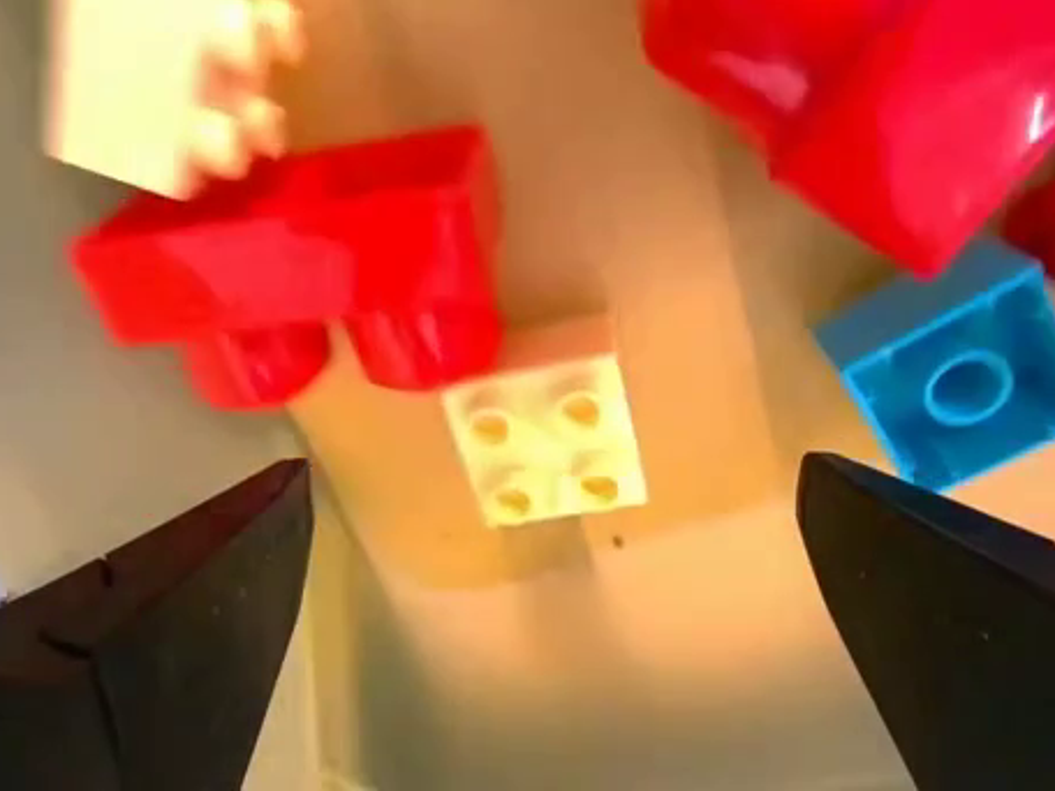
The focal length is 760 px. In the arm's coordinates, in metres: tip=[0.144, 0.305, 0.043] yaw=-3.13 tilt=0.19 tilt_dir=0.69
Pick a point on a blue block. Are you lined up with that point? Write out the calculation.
Blue block: pixel (961, 375)
Going straight down, the gripper lands at: (587, 402)
Offset right in the picture ≈ 0.062 m
Offset up in the picture ≈ 0.009 m
Picture right, in the arm's axes = (cos(yaw), sin(yaw)) = (cos(-3.13), sin(-3.13)) = (-1.000, -0.012)
Picture up, in the arm's axes = (-sin(yaw), cos(yaw)) = (0.012, -1.000)
Move = offset right × picture right + offset up × picture up = 0.062 × (-1.000, -0.012) + 0.009 × (0.012, -1.000) = (-0.062, -0.010) m
New position = tip + move = (0.144, 0.305) + (-0.062, -0.010) = (0.082, 0.295) m
Distance to move = √((-0.062)² + (-0.010)²) = 0.063 m
Lined up (within 0.02 m)? 0.063 ≥ 0.02, so no
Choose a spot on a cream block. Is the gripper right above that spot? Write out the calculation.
Cream block: pixel (544, 440)
Going straight down, the gripper lands at: (587, 402)
Offset right in the picture ≈ -0.007 m
Offset up in the picture ≈ -0.009 m
Picture right, in the arm's axes = (cos(yaw), sin(yaw)) = (cos(-3.13), sin(-3.13)) = (-1.000, -0.012)
Picture up, in the arm's axes = (-sin(yaw), cos(yaw)) = (0.012, -1.000)
Move = offset right × picture right + offset up × picture up = -0.007 × (-1.000, -0.012) + (-0.009) × (0.012, -1.000) = (0.007, 0.009) m
New position = tip + move = (0.144, 0.305) + (0.007, 0.009) = (0.151, 0.314) m
Distance to move = √(0.007² + 0.009²) = 0.011 m
Lined up (within 0.02 m)? 0.011 < 0.02, so yes
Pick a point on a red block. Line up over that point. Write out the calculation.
Red block: pixel (304, 260)
Going straight down, the gripper lands at: (587, 402)
Offset right in the picture ≈ -0.043 m
Offset up in the picture ≈ 0.029 m
Picture right, in the arm's axes = (cos(yaw), sin(yaw)) = (cos(-3.13), sin(-3.13)) = (-1.000, -0.012)
Picture up, in the arm's axes = (-sin(yaw), cos(yaw)) = (0.012, -1.000)
Move = offset right × picture right + offset up × picture up = -0.043 × (-1.000, -0.012) + 0.029 × (0.012, -1.000) = (0.043, -0.028) m
New position = tip + move = (0.144, 0.305) + (0.043, -0.028) = (0.187, 0.277) m
Distance to move = √(0.043² + (-0.028)²) = 0.051 m
Lined up before the move (within 0.02 m)? 0.051 ≥ 0.02, so no
